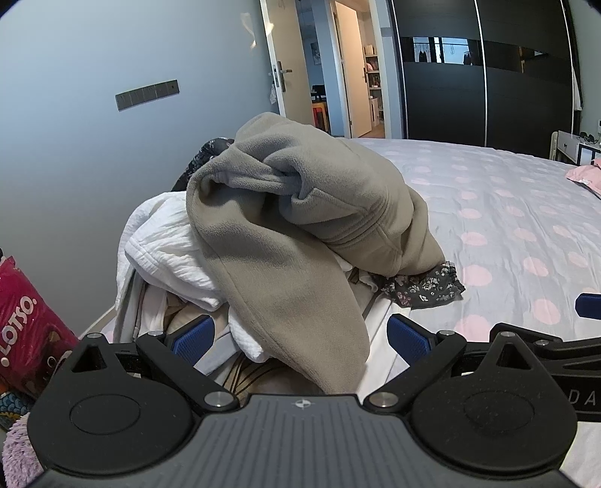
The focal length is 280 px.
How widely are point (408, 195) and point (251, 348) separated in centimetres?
40.4

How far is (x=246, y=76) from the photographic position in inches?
68.55

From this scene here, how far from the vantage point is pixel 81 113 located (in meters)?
0.90

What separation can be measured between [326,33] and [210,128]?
8.618 ft

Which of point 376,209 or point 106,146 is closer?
point 376,209

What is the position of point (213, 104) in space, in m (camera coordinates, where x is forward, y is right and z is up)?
(1.588, -0.576, 0.942)

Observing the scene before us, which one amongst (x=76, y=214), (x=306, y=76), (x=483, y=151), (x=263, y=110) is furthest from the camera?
(x=306, y=76)

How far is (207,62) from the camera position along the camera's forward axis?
144.9cm

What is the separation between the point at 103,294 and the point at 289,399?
161.0 cm

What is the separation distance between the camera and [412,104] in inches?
85.69

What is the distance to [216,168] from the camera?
322 millimetres

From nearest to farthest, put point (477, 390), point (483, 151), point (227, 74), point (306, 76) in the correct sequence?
point (477, 390)
point (483, 151)
point (227, 74)
point (306, 76)

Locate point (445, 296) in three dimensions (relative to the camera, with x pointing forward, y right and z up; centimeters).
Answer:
(43.8, 25.0, -8.3)

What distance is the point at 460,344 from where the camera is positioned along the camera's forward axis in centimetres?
8.4

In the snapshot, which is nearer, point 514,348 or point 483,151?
point 514,348

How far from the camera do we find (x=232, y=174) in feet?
1.04

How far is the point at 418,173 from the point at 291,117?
146.1 cm

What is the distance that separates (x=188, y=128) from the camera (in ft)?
4.87

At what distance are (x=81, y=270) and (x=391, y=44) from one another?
2798mm

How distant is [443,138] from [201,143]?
2070 mm

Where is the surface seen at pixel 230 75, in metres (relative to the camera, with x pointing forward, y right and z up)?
(1.631, -0.496, 1.209)

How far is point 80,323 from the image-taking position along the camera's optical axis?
1108mm

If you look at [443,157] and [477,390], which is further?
[443,157]
